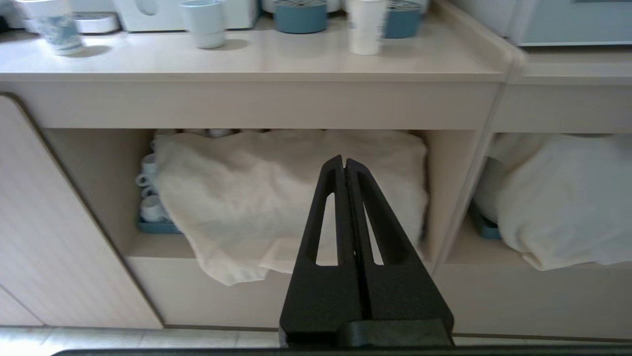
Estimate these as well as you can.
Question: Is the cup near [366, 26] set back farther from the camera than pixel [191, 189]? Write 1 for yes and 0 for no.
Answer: 0

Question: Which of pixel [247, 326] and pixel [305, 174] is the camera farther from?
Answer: Pixel [247, 326]

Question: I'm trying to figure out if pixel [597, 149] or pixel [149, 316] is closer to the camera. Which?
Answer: Pixel [597, 149]

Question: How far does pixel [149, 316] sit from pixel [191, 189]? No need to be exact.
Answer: 0.48 m

